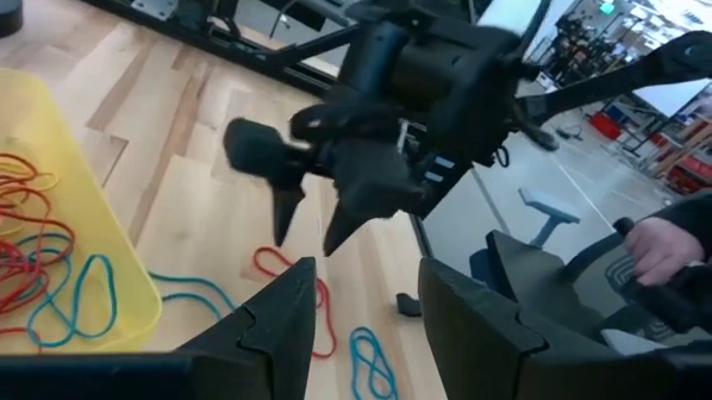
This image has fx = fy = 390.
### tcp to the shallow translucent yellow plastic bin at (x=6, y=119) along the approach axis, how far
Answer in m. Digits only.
0.243

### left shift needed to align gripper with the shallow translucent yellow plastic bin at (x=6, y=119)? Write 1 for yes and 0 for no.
1

